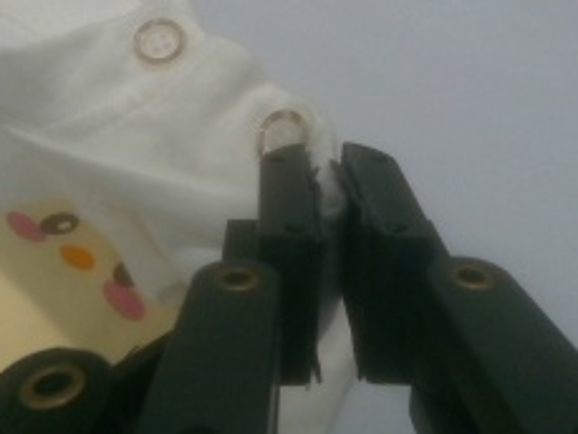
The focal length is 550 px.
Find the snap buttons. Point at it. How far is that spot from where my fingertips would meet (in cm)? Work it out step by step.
Where the fingertips would meet: at (317, 186), depth ≈ 11.2 cm
Snap buttons: at (157, 39), depth ≈ 12.3 cm
Forward = object depth − fingertip depth = 12.3 − 11.2 = 1.1 cm
Right of the fingertips ≈ -3.5 cm
Down from the fingertips ≈ -3.2 cm
Straight-line distance = √(forward² + right² + down²) = √(1.1² + (-3.5)² + (-3.2)²) = 4.9 cm
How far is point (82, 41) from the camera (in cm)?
12.1
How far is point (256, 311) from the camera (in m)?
0.064
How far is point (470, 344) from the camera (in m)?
0.060
